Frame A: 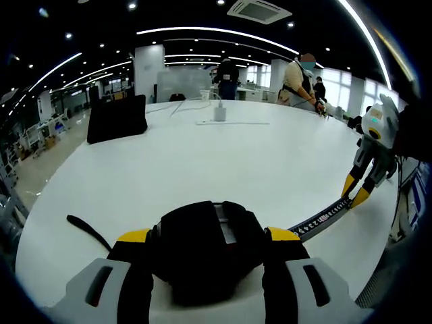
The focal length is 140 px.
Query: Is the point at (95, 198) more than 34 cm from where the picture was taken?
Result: No
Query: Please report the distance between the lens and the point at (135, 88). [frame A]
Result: 358.2 cm
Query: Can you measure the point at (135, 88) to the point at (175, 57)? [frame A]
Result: 249.0 cm
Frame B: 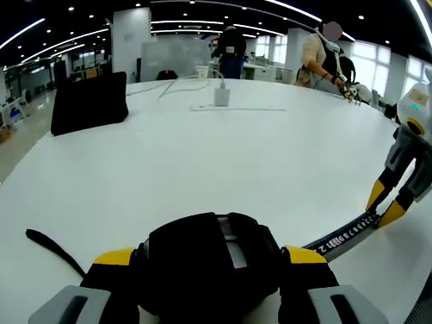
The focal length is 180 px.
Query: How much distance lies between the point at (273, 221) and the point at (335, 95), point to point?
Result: 145.4 cm
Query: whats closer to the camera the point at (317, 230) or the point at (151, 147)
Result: The point at (317, 230)
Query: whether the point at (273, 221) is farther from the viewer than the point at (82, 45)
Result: No
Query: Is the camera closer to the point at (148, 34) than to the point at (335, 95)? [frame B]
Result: No
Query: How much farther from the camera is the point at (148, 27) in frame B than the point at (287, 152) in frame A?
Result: 306.9 cm
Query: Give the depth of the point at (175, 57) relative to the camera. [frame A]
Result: 460.7 cm
